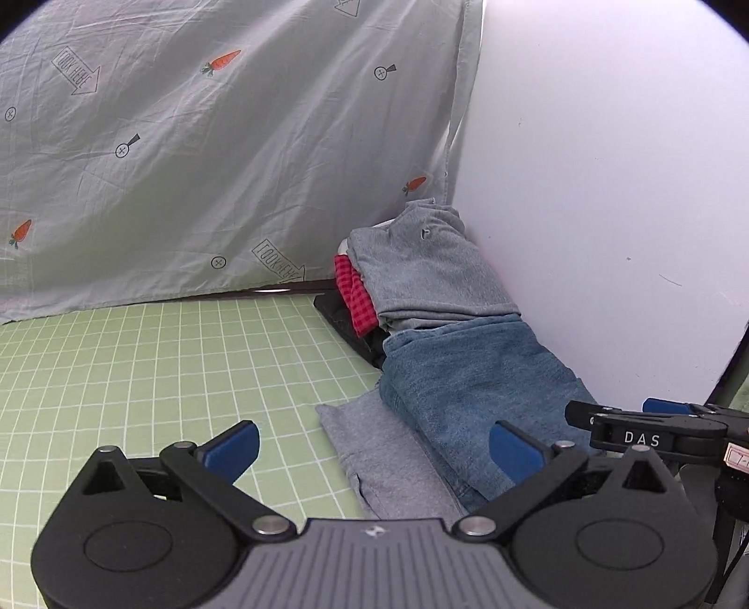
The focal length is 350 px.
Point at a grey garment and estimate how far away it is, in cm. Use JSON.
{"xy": [393, 479], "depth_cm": 29.8}
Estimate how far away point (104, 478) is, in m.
0.069
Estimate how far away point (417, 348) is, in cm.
38.9
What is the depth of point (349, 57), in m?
0.453
